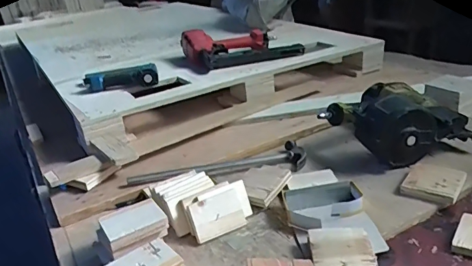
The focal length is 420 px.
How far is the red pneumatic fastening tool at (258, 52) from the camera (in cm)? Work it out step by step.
Edges: (182, 49), (304, 49)
True size across the view ≈ 36.1 cm
Size in the image = 304 - 182 = 122 px
Distance from the camera = focal length · true size / size in the image = 420 · 36.1 / 122 = 124.3 cm
